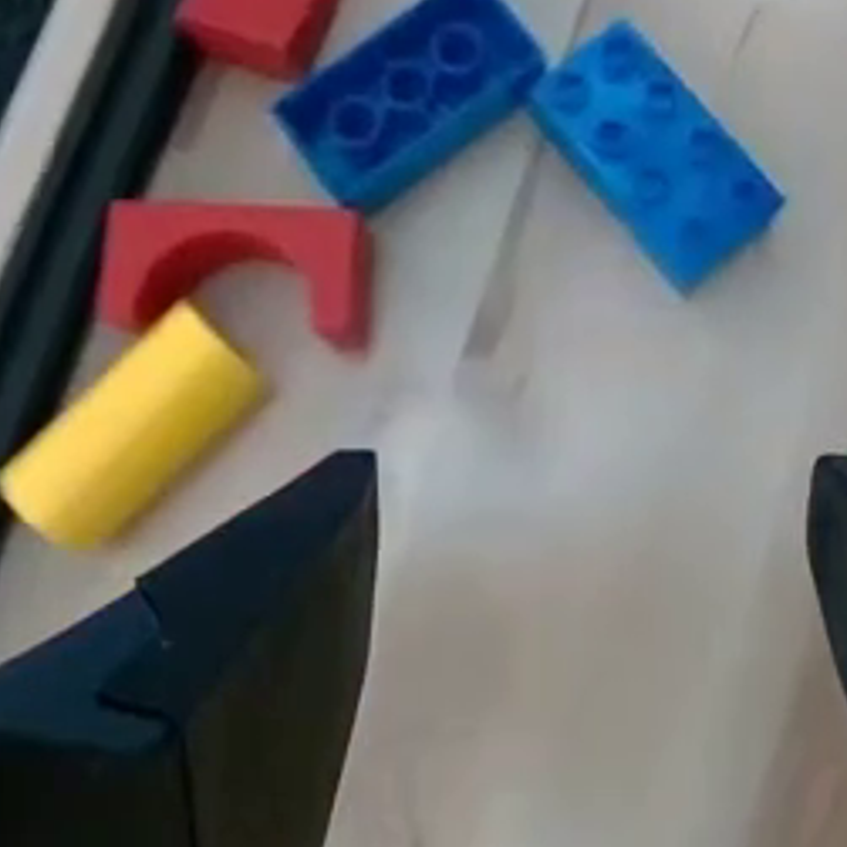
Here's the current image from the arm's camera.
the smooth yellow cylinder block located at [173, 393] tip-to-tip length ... 6.1 cm
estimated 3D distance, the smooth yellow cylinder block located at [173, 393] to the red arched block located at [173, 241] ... 3.6 cm
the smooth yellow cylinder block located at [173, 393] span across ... 2.9 cm
